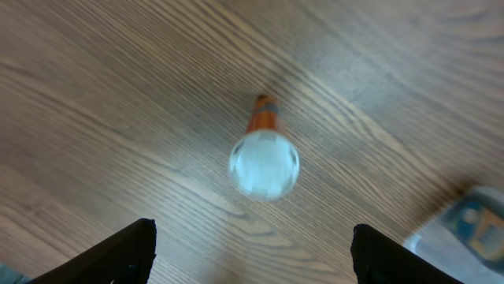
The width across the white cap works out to 3.3 cm.
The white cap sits 11.9 cm from the camera.
